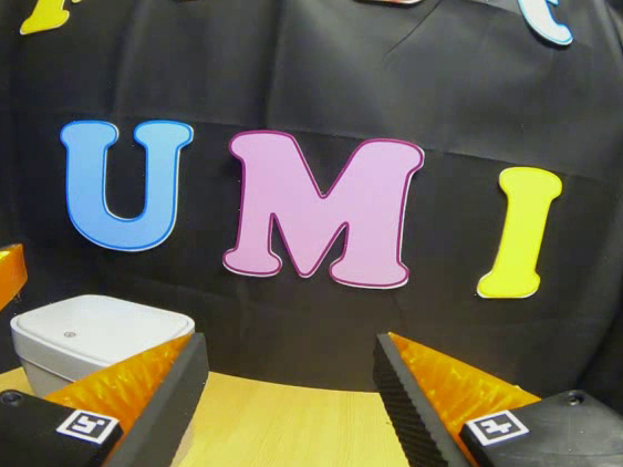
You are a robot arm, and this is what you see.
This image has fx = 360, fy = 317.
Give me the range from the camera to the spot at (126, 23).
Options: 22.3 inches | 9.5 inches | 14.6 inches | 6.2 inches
22.3 inches
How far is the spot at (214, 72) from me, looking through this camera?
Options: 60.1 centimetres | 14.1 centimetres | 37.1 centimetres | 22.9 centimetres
60.1 centimetres
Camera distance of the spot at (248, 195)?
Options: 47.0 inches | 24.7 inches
24.7 inches
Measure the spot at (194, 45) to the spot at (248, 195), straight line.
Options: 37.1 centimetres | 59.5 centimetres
37.1 centimetres
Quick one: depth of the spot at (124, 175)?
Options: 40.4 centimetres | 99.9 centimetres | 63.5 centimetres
63.5 centimetres
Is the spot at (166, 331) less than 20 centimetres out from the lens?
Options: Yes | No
No
